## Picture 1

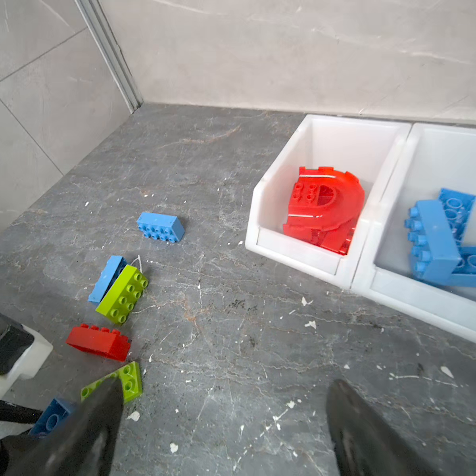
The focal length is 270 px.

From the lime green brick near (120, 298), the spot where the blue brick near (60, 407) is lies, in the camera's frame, 48 millimeters left, 99 millimeters down and 41 millimeters back.
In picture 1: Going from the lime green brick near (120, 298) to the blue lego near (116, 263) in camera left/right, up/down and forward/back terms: 20 millimeters left, 36 millimeters up and 33 millimeters forward.
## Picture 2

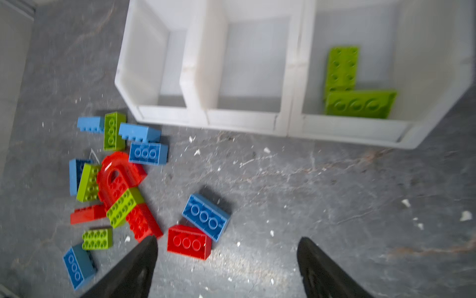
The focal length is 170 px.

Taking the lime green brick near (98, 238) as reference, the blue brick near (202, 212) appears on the right side in the photo.
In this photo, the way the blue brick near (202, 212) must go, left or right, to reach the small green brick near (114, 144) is left.
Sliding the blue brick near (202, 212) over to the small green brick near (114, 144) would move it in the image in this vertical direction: up.
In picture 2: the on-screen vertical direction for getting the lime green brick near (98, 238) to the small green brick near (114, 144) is up
